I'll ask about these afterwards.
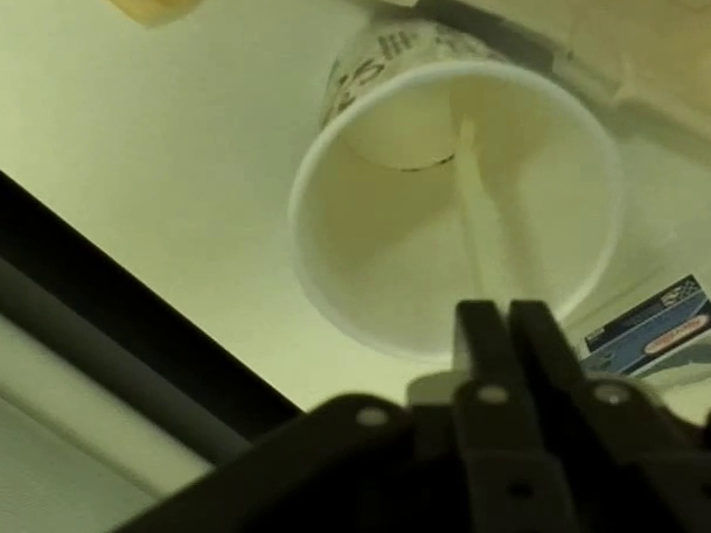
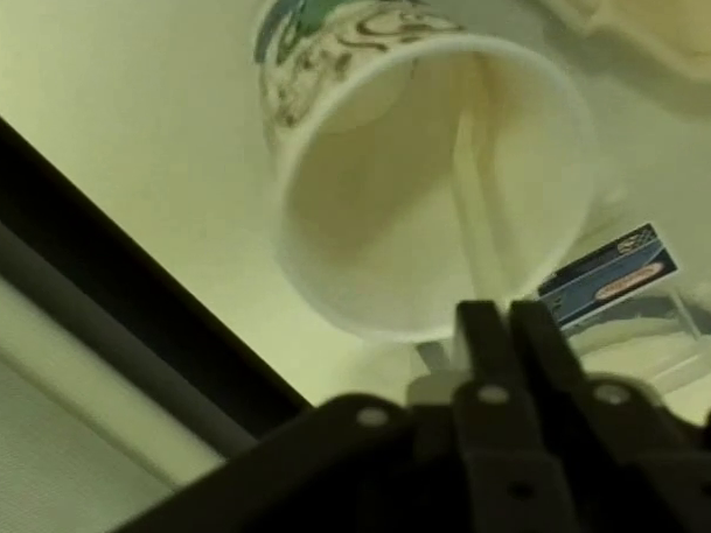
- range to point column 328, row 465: 11 cm
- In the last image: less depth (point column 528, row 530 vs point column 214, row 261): point column 528, row 530
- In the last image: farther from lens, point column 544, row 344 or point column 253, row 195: point column 253, row 195
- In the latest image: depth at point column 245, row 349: 40 cm
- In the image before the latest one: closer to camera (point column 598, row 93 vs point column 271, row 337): point column 598, row 93
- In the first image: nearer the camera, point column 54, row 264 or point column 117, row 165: point column 117, row 165
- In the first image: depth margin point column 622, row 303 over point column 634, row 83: 7 cm
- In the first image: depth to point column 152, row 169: 33 cm
